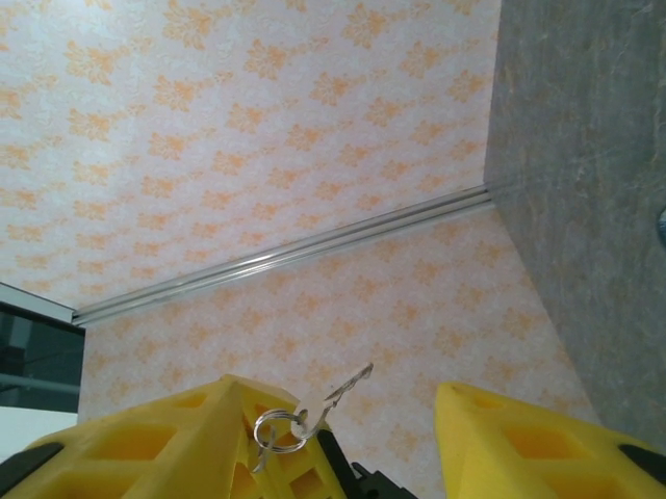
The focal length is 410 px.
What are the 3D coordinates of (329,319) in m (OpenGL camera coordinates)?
(-0.015, -0.145, -0.804)

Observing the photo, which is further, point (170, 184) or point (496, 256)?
point (496, 256)

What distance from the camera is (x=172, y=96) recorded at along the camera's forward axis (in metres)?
0.512

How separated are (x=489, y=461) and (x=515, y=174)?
59.7 cm

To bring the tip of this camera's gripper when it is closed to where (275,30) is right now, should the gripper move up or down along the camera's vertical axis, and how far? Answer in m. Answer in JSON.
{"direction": "up", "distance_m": 0.283}

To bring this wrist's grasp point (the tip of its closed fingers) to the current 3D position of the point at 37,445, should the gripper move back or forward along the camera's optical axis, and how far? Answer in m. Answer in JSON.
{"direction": "back", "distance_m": 0.029}

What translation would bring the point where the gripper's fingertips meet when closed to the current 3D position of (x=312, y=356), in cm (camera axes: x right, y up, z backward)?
(-4.7, -17.6, -68.6)

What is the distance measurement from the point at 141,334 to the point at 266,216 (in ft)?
1.345

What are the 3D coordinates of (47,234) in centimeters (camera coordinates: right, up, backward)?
(-49.8, 2.0, -69.3)

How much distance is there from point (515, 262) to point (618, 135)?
1.501 ft

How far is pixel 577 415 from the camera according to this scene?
24.80 inches

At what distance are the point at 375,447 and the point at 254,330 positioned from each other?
32.4 cm

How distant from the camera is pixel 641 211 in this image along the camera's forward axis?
13.05 inches

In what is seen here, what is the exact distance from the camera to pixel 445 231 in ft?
2.708

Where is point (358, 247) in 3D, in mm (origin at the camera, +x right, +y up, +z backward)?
(45, -4, -858)

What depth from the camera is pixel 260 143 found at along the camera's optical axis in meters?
0.611

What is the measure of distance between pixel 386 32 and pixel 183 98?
0.878ft

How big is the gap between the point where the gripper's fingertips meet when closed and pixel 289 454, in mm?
53

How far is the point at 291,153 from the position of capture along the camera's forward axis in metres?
0.642

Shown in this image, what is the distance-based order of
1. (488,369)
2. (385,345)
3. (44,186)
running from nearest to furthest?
1. (44,186)
2. (488,369)
3. (385,345)

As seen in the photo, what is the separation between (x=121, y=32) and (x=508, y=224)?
0.617 meters

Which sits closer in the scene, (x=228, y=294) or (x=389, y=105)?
(x=389, y=105)

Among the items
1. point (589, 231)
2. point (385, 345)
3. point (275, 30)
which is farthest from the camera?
point (385, 345)

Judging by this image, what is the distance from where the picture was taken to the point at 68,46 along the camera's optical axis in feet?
1.425

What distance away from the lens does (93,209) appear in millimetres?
662

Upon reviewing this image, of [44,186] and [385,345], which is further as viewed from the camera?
[385,345]

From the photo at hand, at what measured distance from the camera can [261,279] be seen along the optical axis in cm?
88.1
